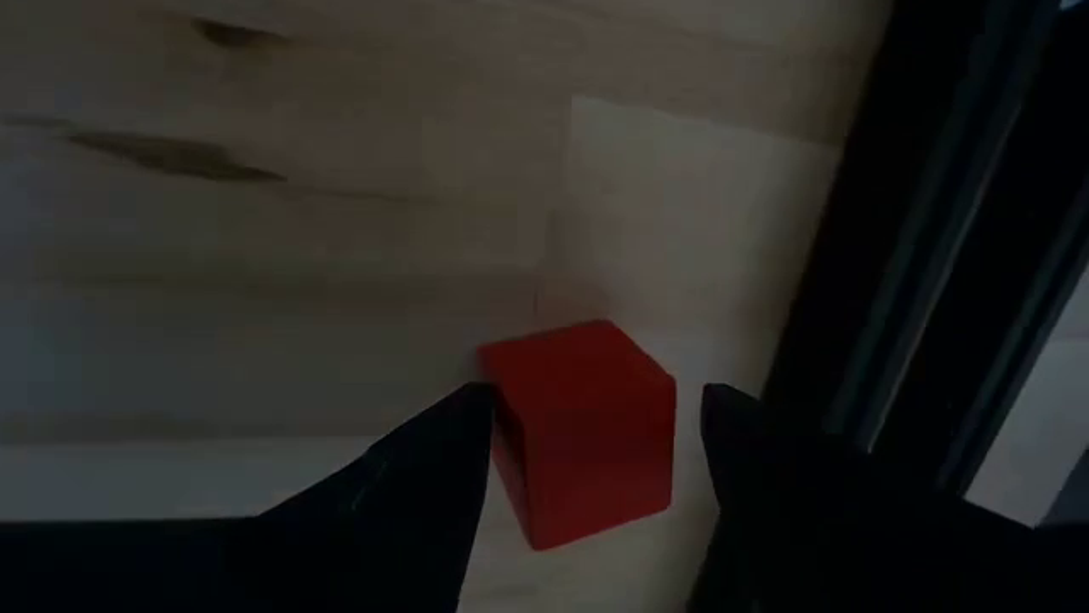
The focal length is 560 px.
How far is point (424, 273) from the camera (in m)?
0.109
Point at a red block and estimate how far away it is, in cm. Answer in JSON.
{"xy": [584, 433], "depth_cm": 9.8}
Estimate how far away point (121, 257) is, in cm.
9.0
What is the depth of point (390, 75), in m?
0.094
